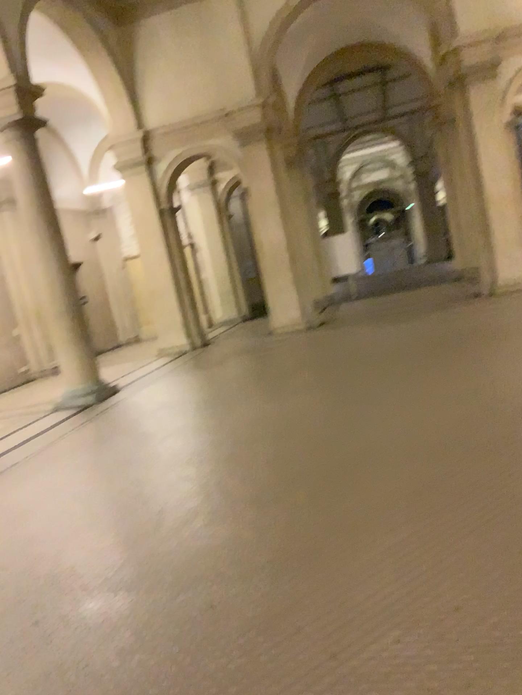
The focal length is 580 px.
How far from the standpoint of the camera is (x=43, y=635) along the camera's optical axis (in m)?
2.70

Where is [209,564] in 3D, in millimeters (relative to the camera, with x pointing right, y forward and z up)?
(-264, 3031, -1179)

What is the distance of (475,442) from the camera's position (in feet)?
12.9

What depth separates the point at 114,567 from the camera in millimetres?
3225

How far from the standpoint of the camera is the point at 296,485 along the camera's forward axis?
12.6 feet

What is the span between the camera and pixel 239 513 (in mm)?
3607

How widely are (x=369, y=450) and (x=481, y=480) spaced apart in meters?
0.98

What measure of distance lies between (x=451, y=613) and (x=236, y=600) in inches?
37.3

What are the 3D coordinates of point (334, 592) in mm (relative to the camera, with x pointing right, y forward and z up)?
(329, 2549, -1112)

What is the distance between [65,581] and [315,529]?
1410mm

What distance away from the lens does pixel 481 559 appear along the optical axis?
2580mm

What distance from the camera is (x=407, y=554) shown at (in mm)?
2738

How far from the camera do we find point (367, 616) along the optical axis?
2332mm

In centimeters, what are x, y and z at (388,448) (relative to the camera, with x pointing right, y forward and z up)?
(93, 419, -78)

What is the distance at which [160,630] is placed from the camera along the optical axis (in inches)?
99.8
